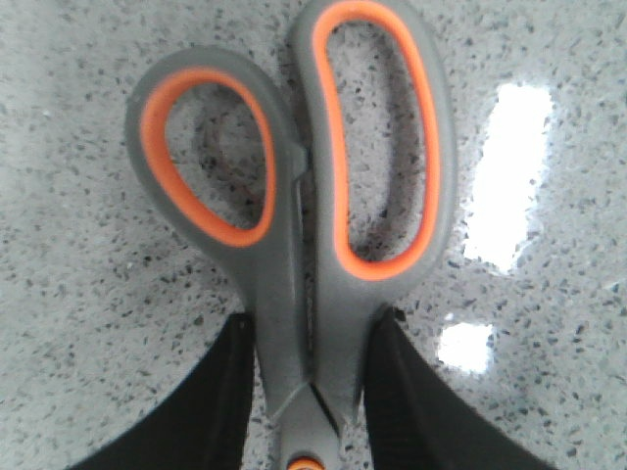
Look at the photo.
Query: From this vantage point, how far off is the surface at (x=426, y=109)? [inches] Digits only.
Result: 4.5
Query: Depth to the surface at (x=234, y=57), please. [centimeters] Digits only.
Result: 11.1
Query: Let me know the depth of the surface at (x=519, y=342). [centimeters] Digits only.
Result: 14.0
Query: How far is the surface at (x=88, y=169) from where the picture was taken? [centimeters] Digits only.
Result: 14.7
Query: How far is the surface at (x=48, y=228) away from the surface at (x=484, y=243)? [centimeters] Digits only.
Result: 13.1
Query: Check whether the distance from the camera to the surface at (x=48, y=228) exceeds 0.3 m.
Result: nope
